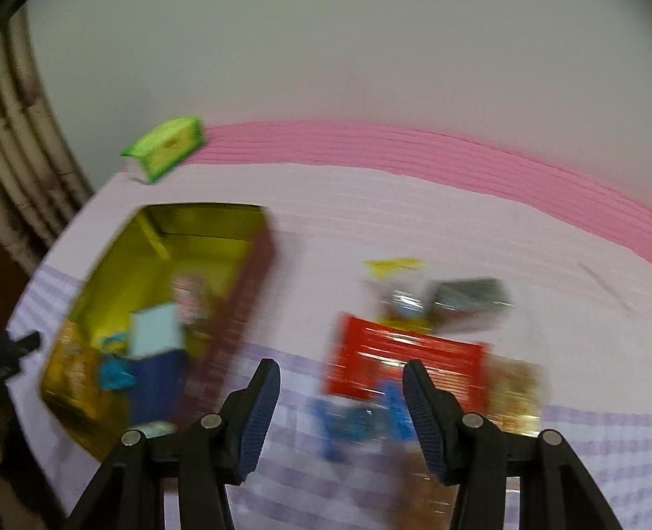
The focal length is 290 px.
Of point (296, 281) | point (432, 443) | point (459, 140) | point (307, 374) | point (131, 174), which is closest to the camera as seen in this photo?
point (432, 443)

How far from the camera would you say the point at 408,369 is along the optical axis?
0.333ft

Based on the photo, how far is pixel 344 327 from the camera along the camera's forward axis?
0.659 feet

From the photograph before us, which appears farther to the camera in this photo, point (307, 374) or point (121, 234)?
point (121, 234)

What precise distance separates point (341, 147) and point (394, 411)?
0.35 metres

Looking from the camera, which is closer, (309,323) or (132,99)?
(309,323)

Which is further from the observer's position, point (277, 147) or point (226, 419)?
point (277, 147)

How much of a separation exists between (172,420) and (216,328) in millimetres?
64

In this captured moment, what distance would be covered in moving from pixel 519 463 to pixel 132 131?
2.818 ft

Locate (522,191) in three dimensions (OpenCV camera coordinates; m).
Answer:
(0.255, -0.104, 0.305)

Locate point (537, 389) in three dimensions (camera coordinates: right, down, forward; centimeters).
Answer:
(14.8, 8.3, 14.5)

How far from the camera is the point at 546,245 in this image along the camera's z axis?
244mm

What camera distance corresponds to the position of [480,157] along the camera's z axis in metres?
0.35

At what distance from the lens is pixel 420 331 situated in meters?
0.20

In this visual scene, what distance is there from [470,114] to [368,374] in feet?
1.33

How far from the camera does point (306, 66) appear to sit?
380mm

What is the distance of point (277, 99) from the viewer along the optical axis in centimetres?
43.9

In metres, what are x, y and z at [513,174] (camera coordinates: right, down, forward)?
(0.261, -0.135, 0.328)

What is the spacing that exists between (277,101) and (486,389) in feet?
1.67

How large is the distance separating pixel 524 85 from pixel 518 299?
1.082ft

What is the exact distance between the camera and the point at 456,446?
0.06 m

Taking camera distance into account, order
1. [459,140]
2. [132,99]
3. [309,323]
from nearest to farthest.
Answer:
1. [309,323]
2. [459,140]
3. [132,99]

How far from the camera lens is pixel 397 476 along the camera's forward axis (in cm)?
13.9
